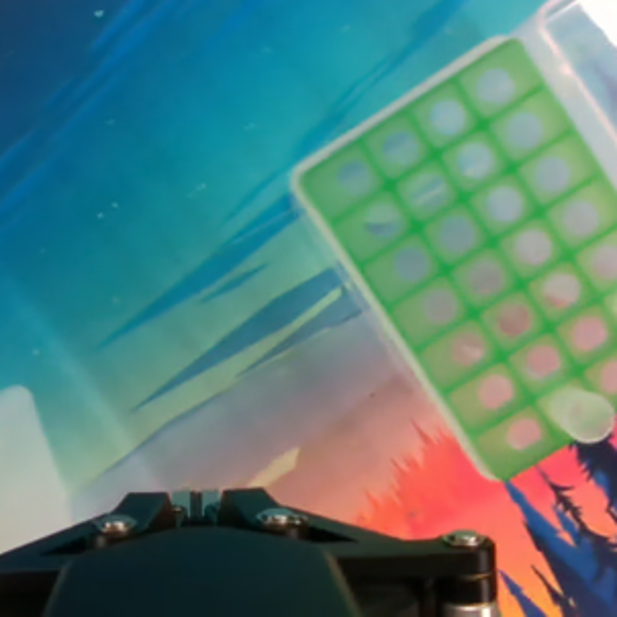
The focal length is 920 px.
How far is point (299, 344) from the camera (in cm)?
43.9
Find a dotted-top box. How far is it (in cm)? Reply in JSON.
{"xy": [464, 201], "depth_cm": 30.0}
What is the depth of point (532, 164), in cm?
29.8
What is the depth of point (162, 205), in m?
0.44
